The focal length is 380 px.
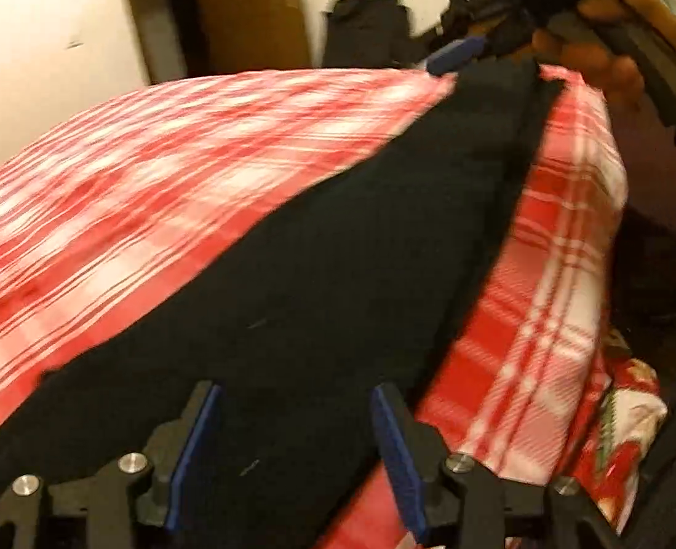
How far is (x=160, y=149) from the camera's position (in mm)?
505

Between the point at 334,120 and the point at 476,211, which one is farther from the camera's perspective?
the point at 334,120

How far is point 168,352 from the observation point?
0.18 meters

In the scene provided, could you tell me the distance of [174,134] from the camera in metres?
0.56

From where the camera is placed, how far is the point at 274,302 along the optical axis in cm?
21.6

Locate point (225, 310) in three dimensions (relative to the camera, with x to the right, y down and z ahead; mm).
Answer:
(-65, 21, 210)

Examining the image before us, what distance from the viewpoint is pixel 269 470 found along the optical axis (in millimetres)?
142

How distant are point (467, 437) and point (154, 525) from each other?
0.15 meters

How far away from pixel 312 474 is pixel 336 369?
54mm

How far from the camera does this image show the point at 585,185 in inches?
10.45

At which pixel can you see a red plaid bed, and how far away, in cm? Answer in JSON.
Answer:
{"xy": [60, 221], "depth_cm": 38.3}

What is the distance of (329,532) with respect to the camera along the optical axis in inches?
5.22

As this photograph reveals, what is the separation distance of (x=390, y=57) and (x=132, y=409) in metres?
2.32

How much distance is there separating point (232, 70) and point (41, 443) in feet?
10.70

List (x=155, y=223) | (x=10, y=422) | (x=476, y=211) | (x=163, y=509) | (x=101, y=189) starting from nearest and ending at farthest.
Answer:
(x=163, y=509), (x=10, y=422), (x=476, y=211), (x=155, y=223), (x=101, y=189)

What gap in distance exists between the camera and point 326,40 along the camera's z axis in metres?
2.17

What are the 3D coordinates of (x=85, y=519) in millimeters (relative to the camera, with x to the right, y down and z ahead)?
(-52, 52, 53)

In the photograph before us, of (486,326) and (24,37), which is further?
(24,37)
